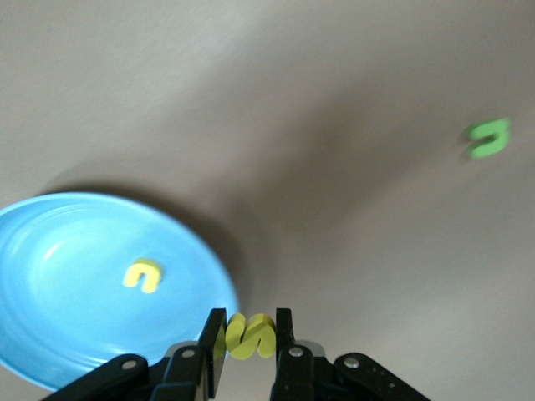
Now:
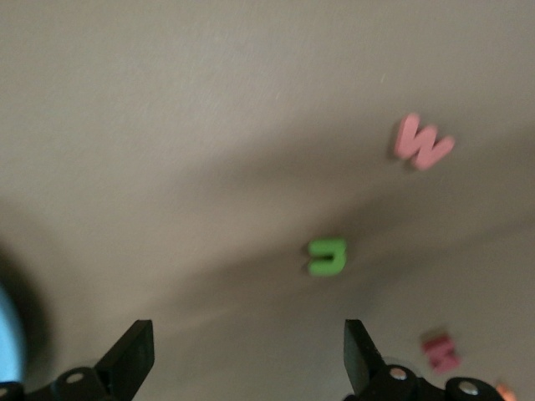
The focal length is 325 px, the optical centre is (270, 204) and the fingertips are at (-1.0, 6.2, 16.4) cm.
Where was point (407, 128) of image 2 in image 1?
out of view
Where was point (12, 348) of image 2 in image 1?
[221, 275]
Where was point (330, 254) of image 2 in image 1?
[492, 134]
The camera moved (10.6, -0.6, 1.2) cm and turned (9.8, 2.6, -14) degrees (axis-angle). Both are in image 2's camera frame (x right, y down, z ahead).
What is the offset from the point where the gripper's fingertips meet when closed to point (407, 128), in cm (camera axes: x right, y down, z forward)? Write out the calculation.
In image 1: out of view, so can't triangulate
Estimated depth ≈ 19.7 cm
Right of the camera = (x - centre x) · depth / focal length = (407 - 270) · 19.7 / 325 = 8.3 cm
Down from the camera = (y - centre y) · depth / focal length = (128 - 204) · 19.7 / 325 = -4.6 cm
Offset = (right, down, depth) - fingertips = (8.3, -4.6, 19.7) - (-1.0, 6.2, 16.4) = (9.3, -10.8, 3.3) cm
Between the fingers? no
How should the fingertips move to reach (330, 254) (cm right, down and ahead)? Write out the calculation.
In image 1: (492, 134)
Lens distortion: small
Corrected for the turn = (492, 134) rotated by (-9.8, -2.6, 14) degrees = (473, 243)
Shift in x = 473 - 330 = 143 px
Pixels from centre = 473 - 270 = 203 px
Depth = (focal length · move right - pixels from centre · move ahead) / shift = (325 · 10.6 - 203 · 1.2) / 143 = (3445 - 243.6) / 143 = 3201.4 / 143 = 22.4 cm
Right of the camera = (x - centre x) · depth / focal length = (330 - 270) · 22.4 / 325 = 4.1 cm
Down from the camera = (y - centre y) · depth / focal length = (254 - 204) · 22.4 / 325 = 3.4 cm
Offset = (right, down, depth) - fingertips = (4.1, 3.4, 22.4) - (-1.0, 6.2, 16.4) = (5.1, -2.8, 6.0) cm
Between the fingers? no
